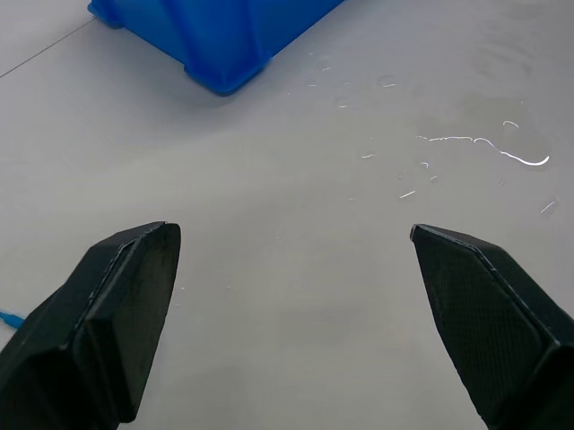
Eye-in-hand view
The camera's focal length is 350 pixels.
(1) How much farther away does the spot at pixel 80,34 sit than the spot at pixel 135,407?
Solution: 259 mm
(2) Check whether the distance from the camera to the spot at pixel 488,268 is below 130 mm.
Solution: yes
(3) Between the spot at pixel 122,382 and the spot at pixel 175,247, which is further from where the shot was taken?
Solution: the spot at pixel 175,247
(4) How far away does the spot at pixel 484,304 sit from the point where this was shot?
Solution: 68 mm
(5) Please tell me the depth of the spot at pixel 501,286 as seen from the camera.
Solution: 64 mm
(6) The spot at pixel 484,304 to the spot at pixel 122,382, how far?
Solution: 70 mm
